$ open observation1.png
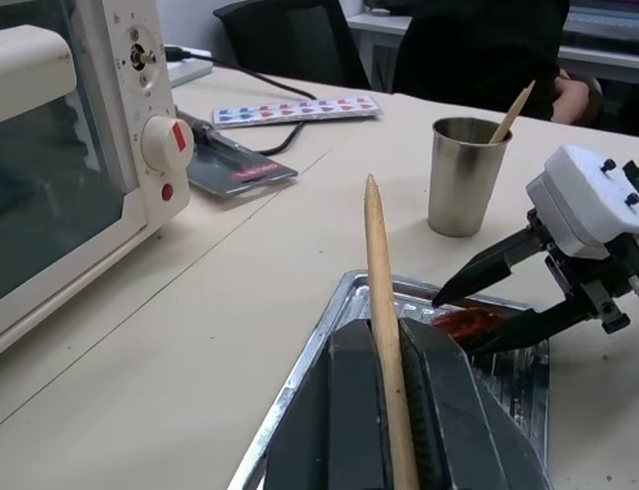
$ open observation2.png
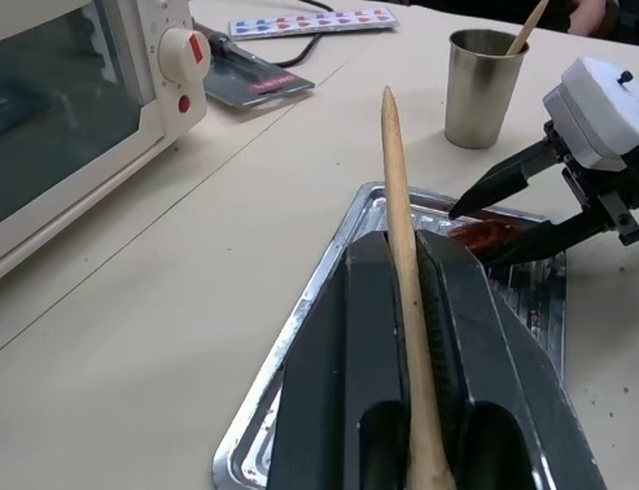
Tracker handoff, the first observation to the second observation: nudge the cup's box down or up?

Up.

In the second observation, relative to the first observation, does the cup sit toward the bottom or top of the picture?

Top.

